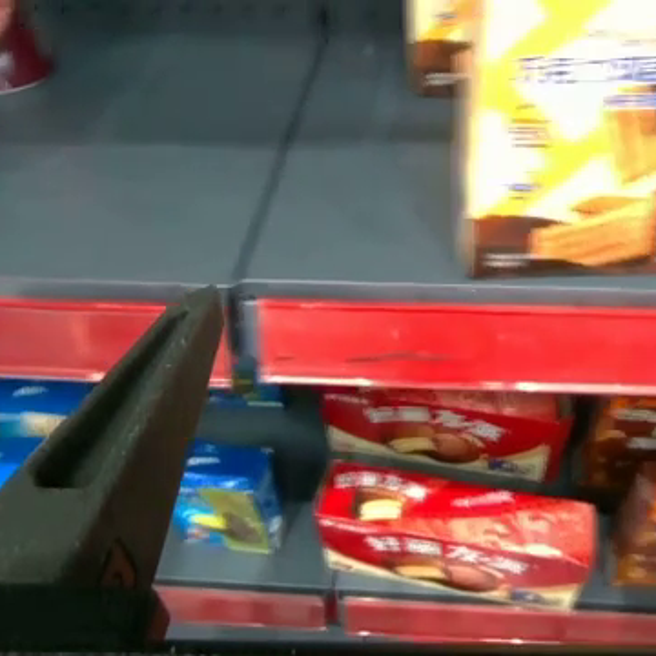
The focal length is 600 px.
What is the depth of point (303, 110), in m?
0.384
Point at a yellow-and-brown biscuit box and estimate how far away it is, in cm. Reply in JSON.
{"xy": [642, 97], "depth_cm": 21.4}
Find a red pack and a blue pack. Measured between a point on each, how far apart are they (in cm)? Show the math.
Red pack: at (492, 543), depth: about 51.3 cm
Blue pack: at (228, 512), depth: about 56.7 cm
Difference across the image: about 24.4 cm
Depth difference = 56.7 - 51.3 = 5.4 cm
Distance = sqrt(difference across the image^2 + depth difference^2) = sqrt(24.4^2 + 5.4^2) = 25.0 cm
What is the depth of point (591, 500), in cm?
65.5
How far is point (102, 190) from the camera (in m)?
0.329
